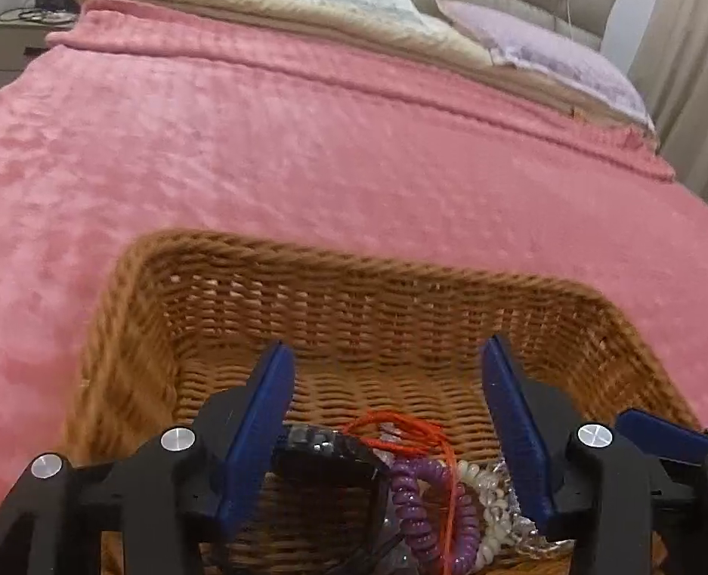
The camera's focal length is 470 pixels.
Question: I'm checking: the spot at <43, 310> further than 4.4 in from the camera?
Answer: Yes.

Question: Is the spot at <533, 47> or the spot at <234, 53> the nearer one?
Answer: The spot at <234, 53>.

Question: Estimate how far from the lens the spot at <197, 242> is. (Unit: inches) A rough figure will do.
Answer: 8 in.

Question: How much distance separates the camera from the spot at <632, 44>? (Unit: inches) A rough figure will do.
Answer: 73 in.

